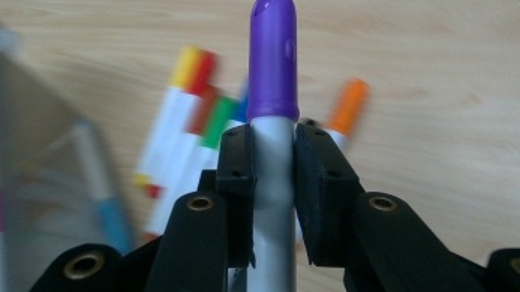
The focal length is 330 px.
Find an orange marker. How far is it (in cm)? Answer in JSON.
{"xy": [348, 108], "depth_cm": 23.2}
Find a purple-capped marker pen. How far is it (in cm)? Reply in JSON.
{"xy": [273, 108], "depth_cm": 10.5}
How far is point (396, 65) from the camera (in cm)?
25.1
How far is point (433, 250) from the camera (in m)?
0.058
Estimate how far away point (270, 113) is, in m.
0.105
